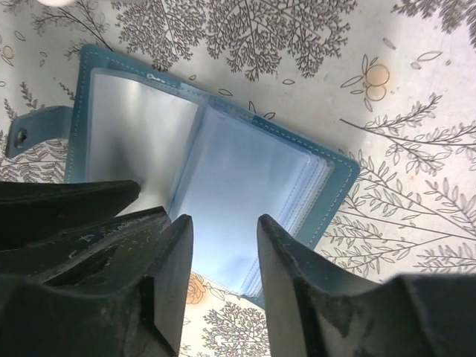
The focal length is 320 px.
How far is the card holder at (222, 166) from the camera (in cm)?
18.4
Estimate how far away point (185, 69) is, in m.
0.171
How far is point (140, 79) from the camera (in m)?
0.171
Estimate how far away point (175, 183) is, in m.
0.183
